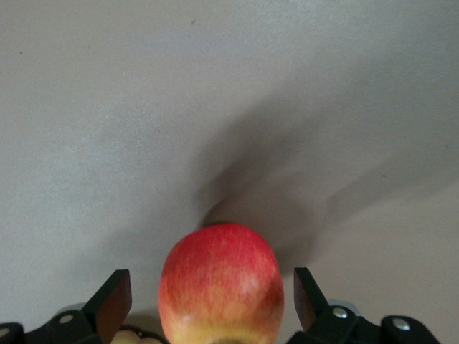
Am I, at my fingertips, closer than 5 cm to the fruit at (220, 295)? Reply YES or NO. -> YES
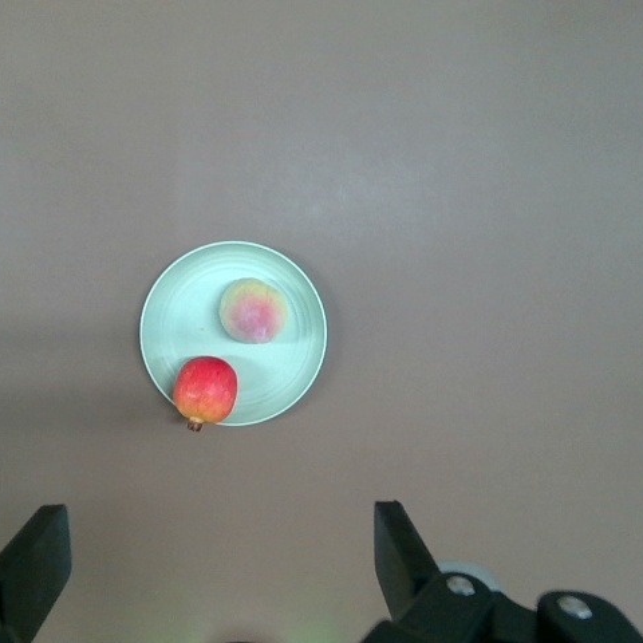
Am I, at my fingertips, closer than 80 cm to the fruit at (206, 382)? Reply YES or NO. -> YES
